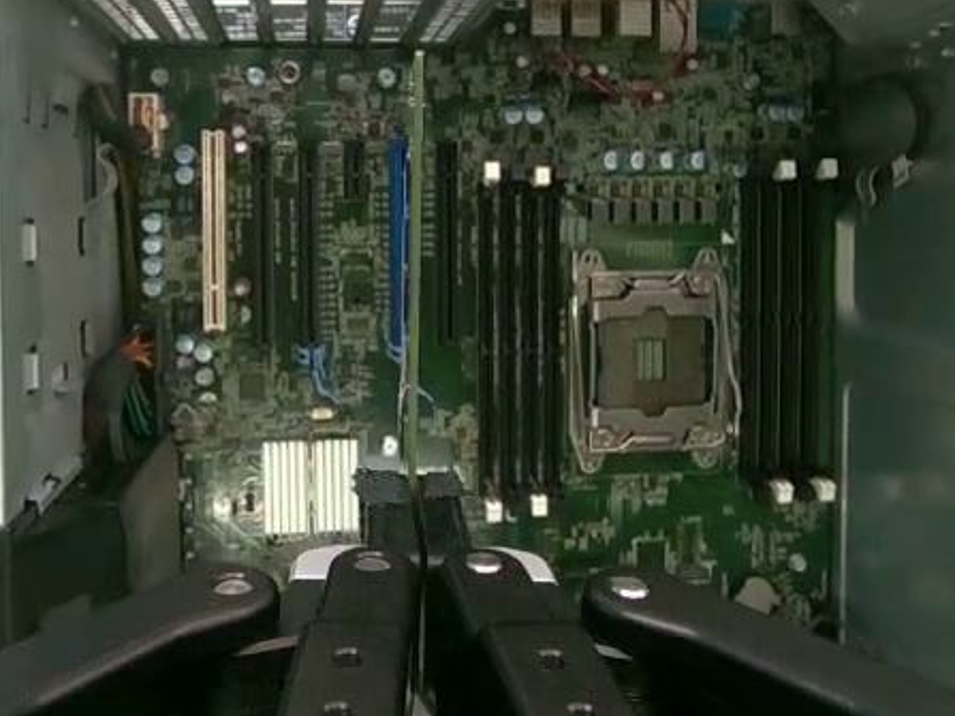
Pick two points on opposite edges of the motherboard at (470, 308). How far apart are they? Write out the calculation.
Physical span: about 31.1 cm
Edge pixels: (142, 311), (819, 305)
Apparent span = sqrt((819 - 142)^2 + (311 - 305)^2) = 677 px
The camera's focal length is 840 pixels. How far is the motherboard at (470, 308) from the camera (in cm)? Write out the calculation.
Depth = focal length * physical span / apparent span = 840 * 31.1 / 677 = 38.6 cm
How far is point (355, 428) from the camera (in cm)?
37.9
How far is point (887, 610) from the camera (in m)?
0.362
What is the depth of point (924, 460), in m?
0.340
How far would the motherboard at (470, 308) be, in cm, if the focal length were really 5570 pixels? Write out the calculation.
Depth = focal length * physical span / apparent span = 5570 * 31.1 / 677 = 255.9 cm
